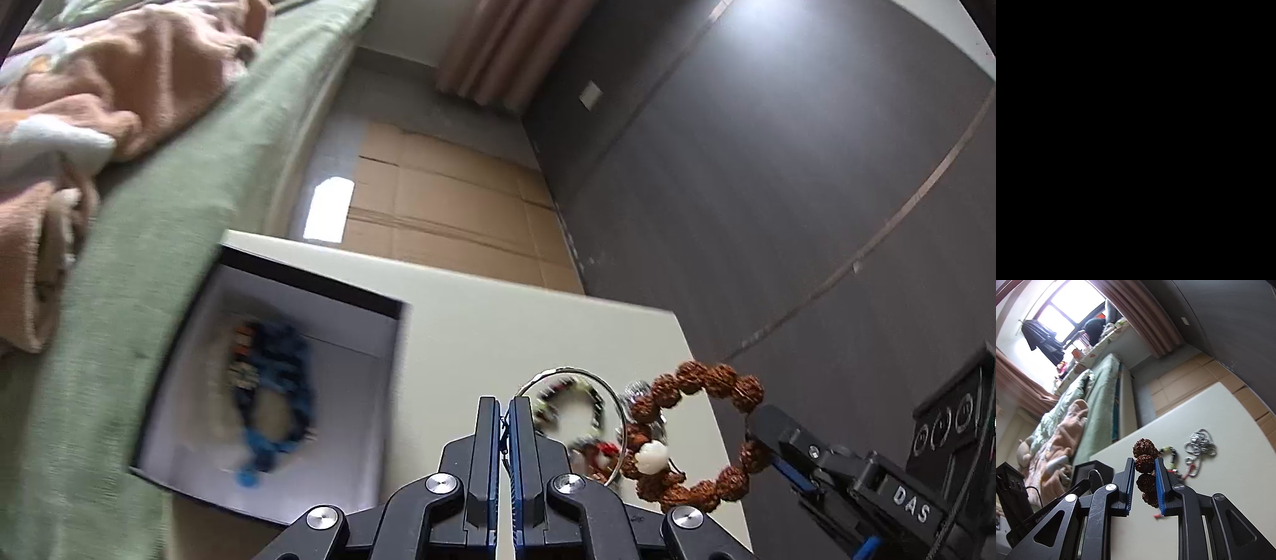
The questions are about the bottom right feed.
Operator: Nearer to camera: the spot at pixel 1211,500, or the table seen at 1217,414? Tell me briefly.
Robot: The spot at pixel 1211,500, I think.
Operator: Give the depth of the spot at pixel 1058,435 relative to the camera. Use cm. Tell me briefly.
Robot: About 55.4 cm from the camera.
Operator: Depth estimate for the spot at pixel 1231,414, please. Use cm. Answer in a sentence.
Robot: The spot at pixel 1231,414 sits about 19.4 cm away.
